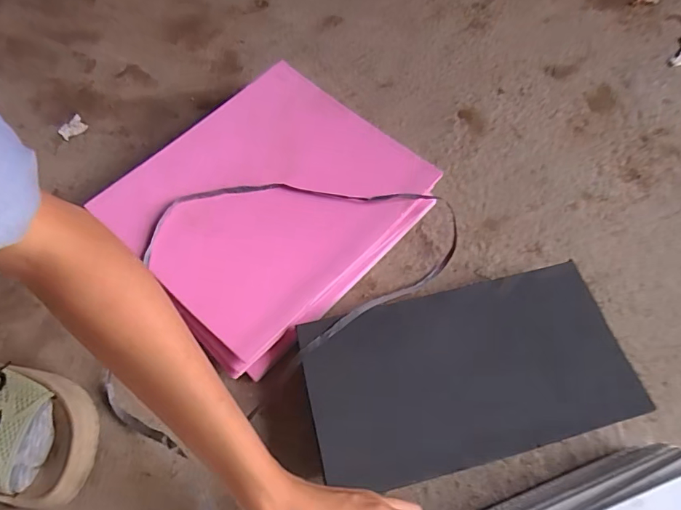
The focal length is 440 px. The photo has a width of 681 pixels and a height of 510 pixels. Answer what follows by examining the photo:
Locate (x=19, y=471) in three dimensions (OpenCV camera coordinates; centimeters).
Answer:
(-27.1, 18.3, 37.4)

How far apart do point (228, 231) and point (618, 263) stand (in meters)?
0.429

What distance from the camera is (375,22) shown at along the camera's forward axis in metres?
0.664

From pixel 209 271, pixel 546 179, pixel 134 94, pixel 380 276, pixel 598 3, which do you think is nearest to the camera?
pixel 209 271

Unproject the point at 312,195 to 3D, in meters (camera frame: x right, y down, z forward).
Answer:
(-0.030, -0.065, 0.475)

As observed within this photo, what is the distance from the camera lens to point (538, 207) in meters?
0.518

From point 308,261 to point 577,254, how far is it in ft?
0.990

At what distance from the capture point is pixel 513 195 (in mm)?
527

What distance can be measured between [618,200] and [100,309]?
1.805 feet

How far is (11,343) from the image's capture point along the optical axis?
0.460 meters

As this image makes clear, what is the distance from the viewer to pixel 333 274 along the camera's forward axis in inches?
17.16

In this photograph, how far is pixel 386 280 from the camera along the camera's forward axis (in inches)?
18.99

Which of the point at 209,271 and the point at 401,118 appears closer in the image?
the point at 209,271

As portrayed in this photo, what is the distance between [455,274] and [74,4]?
70.3cm

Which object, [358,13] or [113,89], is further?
[358,13]

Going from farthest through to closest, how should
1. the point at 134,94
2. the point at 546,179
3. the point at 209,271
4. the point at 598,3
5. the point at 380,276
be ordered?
1. the point at 598,3
2. the point at 134,94
3. the point at 546,179
4. the point at 380,276
5. the point at 209,271

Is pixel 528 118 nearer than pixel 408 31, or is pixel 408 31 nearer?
pixel 528 118

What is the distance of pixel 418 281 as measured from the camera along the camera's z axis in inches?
18.72

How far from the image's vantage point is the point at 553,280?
0.427m

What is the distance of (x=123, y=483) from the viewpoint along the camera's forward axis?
40.7 cm

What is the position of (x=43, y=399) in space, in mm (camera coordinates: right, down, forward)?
(-264, 129, 394)

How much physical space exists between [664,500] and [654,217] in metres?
0.321

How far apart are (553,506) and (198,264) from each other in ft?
1.220
